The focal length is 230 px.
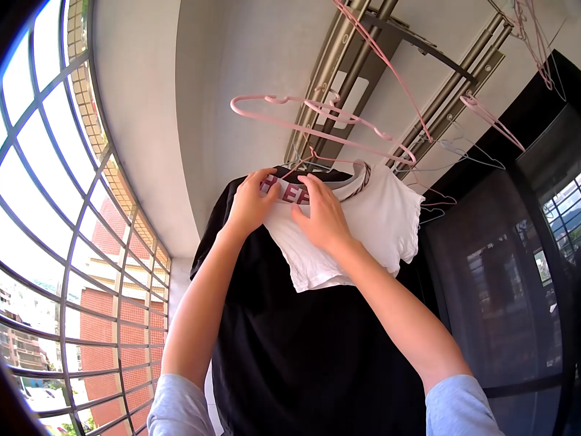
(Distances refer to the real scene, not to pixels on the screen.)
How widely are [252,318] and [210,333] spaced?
0.384 ft

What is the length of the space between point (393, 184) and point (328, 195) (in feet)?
0.765

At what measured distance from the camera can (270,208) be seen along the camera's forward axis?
0.423 m

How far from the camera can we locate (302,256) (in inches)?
15.54

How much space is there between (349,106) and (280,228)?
75.5 centimetres

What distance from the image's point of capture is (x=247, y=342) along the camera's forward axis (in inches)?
14.70

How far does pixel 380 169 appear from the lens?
564 millimetres

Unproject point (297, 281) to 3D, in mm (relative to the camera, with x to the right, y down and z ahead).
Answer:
(11, 106, 366)

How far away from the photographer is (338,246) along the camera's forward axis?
34.4 cm

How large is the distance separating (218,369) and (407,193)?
0.589 m

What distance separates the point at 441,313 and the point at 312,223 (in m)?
1.203

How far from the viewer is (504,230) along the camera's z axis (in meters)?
1.215

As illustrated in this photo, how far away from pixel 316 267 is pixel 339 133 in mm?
935

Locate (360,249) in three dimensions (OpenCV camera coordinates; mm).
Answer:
(110, 50, 342)

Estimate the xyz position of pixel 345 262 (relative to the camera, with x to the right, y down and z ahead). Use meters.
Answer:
(0.085, 0.068, 0.335)

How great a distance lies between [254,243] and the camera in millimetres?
444

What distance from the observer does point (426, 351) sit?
0.214 meters

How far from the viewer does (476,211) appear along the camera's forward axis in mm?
1085
